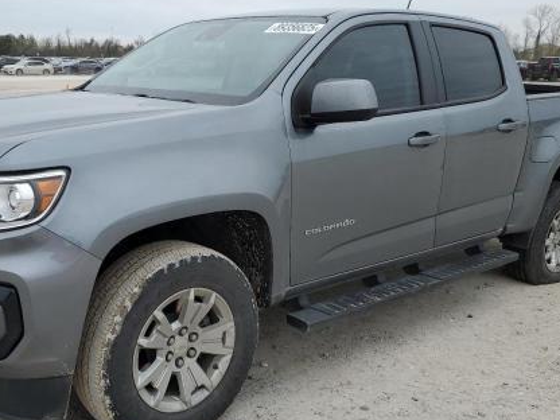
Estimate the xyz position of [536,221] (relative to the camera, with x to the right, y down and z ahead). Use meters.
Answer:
(1.77, 0.08, 4.98)

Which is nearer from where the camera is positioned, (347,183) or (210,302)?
(210,302)

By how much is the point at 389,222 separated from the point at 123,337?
1704 mm

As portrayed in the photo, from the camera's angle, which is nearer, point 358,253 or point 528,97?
point 358,253

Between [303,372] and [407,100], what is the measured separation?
1576 millimetres

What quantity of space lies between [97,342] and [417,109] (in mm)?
2226

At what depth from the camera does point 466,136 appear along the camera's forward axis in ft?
13.7

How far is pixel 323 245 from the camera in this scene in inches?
135

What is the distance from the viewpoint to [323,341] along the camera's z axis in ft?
13.5

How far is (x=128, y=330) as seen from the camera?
103 inches

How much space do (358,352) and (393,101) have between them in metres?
1.40

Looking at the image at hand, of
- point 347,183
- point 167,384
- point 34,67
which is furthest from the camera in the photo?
point 34,67

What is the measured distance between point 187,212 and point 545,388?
82.5 inches

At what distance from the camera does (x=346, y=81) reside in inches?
124

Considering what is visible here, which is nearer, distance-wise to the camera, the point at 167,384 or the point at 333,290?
the point at 167,384

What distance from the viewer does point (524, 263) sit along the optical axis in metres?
5.13

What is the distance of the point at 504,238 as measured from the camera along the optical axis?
508 cm

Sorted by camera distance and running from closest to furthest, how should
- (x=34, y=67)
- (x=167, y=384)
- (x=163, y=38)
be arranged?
(x=167, y=384) < (x=163, y=38) < (x=34, y=67)

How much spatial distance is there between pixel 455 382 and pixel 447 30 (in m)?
2.11

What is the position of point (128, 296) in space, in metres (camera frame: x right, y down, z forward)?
(-0.57, 0.33, 2.59)

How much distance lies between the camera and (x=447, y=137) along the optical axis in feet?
13.2

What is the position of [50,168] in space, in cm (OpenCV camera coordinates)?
(-81, -15, 242)

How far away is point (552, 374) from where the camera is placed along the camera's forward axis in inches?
149
